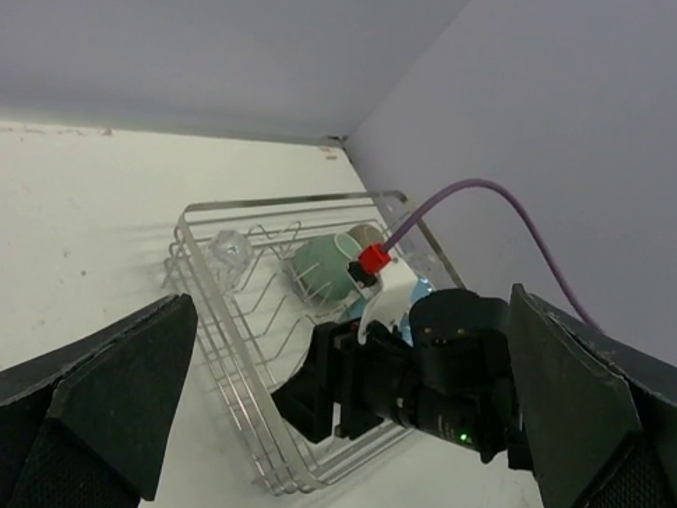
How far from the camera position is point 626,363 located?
94mm

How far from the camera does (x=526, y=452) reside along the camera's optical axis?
36.7cm

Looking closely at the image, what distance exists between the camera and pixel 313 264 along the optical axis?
0.738 metres

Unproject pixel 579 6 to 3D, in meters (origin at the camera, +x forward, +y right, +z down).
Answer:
(0.779, 0.361, -0.371)

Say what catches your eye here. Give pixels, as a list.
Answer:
- rack (219,337)
- small clear glass (228,243)

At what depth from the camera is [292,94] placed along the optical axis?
0.887 metres

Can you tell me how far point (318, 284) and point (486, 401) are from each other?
0.396 metres

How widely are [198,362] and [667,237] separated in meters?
0.641

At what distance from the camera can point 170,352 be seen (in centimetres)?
14.4

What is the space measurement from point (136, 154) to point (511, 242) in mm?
585

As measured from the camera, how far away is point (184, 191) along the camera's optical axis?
2.390ft

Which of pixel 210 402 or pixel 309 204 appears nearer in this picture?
pixel 210 402

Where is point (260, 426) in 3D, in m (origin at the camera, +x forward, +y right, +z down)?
(0.598, -0.084, 0.186)

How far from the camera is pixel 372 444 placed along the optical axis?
0.670 meters

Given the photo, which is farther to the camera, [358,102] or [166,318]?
[358,102]

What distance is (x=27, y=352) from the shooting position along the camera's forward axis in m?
0.503

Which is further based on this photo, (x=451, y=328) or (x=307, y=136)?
(x=307, y=136)

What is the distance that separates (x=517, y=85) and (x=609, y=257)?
308mm
